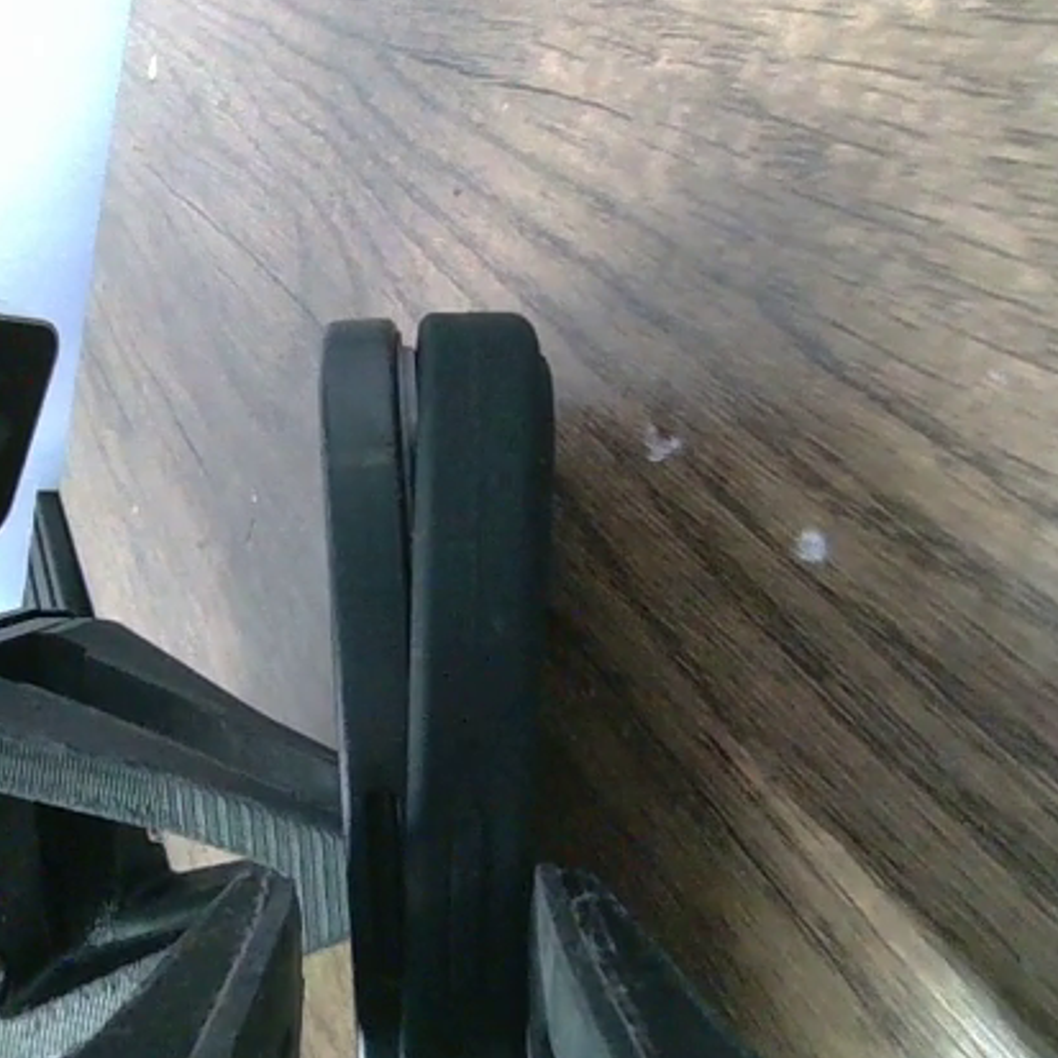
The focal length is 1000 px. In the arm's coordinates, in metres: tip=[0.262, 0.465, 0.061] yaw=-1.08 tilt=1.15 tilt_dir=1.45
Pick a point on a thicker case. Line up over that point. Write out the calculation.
Thicker case: pixel (472, 598)
Going straight down, the gripper lands at: (451, 924)
Offset right in the picture ~ 0.006 m
Offset up in the picture ~ 0.031 m
Picture right, in the arm's axes = (cos(yaw), sin(yaw)) = (cos(-1.08), sin(-1.08)) = (0.471, -0.882)
Picture up, in the arm's axes = (-sin(yaw), cos(yaw)) = (0.882, 0.471)
Move = offset right * picture right + offset up * picture up = 0.006 * (0.471, -0.882) + 0.031 * (0.882, 0.471) = (0.030, 0.009) m
New position = tip + move = (0.262, 0.465) + (0.030, 0.009) = (0.292, 0.474) m
Distance to move = sqrt(0.030**2 + 0.009**2) = 0.031 m
Lined up before moving (within 0.02 m)? 0.031 >= 0.02, so no
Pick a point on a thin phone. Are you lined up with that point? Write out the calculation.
Thin phone: pixel (362, 598)
Going straight down, the gripper lands at: (451, 924)
Offset right in the picture ~ -0.005 m
Offset up in the picture ~ 0.031 m
Picture right, in the arm's axes = (cos(yaw), sin(yaw)) = (cos(-1.08), sin(-1.08)) = (0.471, -0.882)
Picture up, in the arm's axes = (-sin(yaw), cos(yaw)) = (0.882, 0.471)
Move = offset right * picture right + offset up * picture up = -0.005 * (0.471, -0.882) + 0.031 * (0.882, 0.471) = (0.025, 0.019) m
New position = tip + move = (0.262, 0.465) + (0.025, 0.019) = (0.287, 0.484) m
Distance to move = sqrt(0.025**2 + 0.019**2) = 0.031 m
Lined up (within 0.02 m)? 0.031 >= 0.02, so no
